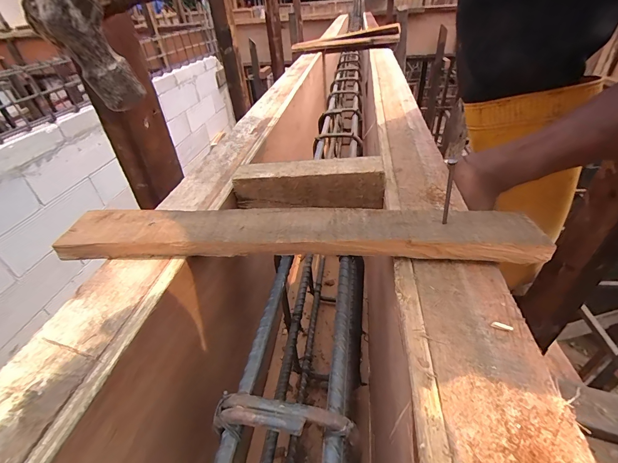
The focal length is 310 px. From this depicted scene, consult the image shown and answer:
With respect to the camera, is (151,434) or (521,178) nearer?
(151,434)

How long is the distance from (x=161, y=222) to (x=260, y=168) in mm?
117

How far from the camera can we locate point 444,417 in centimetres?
13.8

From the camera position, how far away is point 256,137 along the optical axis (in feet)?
1.396

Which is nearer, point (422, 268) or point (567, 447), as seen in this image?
point (567, 447)

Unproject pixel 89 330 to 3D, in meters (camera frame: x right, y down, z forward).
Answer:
(-0.132, 0.059, 0.184)

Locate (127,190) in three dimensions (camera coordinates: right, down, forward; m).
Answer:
(-1.099, -0.251, 1.857)

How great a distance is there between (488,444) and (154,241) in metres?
0.226

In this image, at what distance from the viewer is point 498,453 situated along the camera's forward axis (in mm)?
125

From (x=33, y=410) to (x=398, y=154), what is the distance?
0.362 meters

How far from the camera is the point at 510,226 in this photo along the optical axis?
207 mm

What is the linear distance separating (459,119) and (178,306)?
0.964m

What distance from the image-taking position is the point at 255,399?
0.175m

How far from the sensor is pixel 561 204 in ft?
1.482

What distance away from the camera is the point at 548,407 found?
0.137 m

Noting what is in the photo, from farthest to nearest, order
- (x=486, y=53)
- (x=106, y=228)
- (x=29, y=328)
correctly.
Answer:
(x=29, y=328) → (x=486, y=53) → (x=106, y=228)

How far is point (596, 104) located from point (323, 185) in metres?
0.249

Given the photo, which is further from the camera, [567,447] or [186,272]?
[186,272]

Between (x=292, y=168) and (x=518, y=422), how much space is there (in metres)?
0.253

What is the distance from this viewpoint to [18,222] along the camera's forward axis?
132.0 centimetres

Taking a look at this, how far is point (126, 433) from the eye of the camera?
0.574ft

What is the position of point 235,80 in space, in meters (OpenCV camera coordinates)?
(-0.225, -0.465, 0.944)

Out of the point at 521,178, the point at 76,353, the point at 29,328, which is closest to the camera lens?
the point at 76,353
